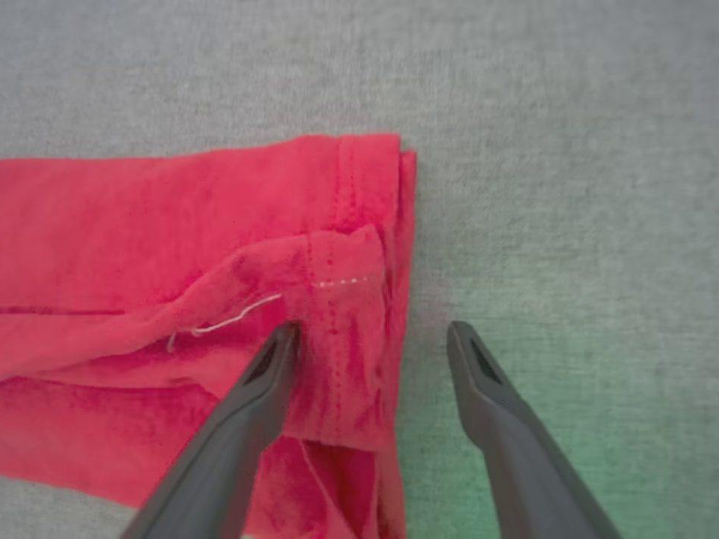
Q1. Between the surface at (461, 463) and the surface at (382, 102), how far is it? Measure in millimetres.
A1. 115 millimetres.

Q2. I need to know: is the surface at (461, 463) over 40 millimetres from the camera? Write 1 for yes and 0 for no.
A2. 1

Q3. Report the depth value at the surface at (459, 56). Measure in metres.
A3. 0.123 metres.

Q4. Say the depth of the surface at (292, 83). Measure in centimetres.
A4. 13.2 centimetres.

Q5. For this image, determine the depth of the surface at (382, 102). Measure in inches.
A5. 4.9 inches.

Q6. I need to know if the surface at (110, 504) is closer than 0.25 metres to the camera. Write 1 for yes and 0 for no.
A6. 1

